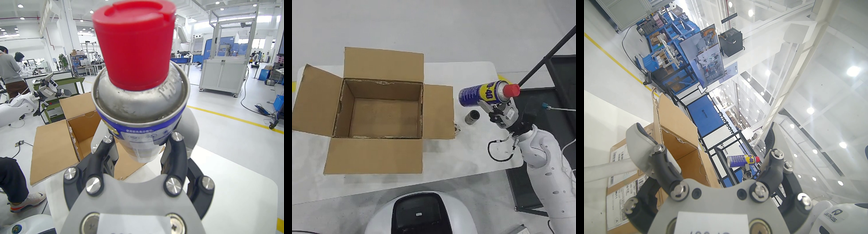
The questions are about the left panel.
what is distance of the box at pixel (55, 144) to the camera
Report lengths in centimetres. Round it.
Roughly 36 centimetres.
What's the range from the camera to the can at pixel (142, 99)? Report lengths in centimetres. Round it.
Maybe 5 centimetres.
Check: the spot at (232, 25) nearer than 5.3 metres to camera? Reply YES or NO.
YES.
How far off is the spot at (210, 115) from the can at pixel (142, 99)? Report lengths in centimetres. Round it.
About 228 centimetres.
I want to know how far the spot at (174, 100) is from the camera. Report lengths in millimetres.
The depth is 59 millimetres.
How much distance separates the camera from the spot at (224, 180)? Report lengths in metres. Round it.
Estimated at 0.35 metres.
